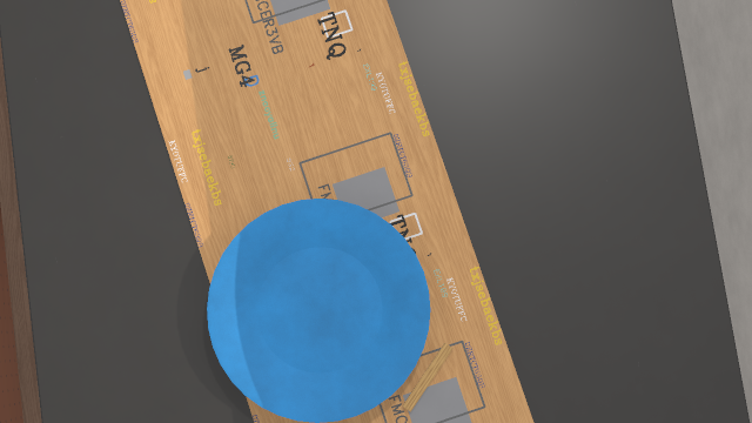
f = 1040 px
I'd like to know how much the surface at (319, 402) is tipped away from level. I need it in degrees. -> 25
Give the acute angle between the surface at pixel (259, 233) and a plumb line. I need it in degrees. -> 65
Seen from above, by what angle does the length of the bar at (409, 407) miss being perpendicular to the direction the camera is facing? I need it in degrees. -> 56
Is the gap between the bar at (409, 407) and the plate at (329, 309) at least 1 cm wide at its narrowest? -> Yes.
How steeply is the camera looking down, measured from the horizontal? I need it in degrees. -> 83
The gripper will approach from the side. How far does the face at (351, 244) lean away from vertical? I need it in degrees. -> 69
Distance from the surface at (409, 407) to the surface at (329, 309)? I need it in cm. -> 12
